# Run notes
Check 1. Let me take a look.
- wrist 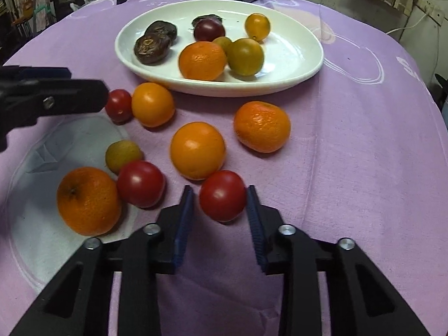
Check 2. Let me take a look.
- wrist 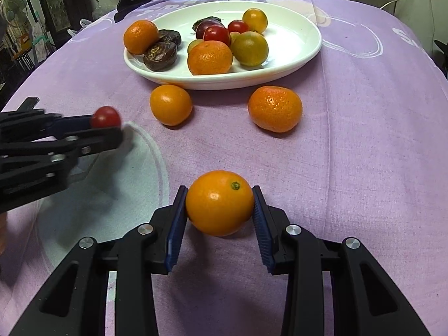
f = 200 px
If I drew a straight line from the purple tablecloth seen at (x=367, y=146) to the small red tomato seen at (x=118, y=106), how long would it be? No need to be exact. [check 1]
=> 23 centimeters
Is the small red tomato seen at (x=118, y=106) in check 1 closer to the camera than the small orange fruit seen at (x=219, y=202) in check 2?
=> no
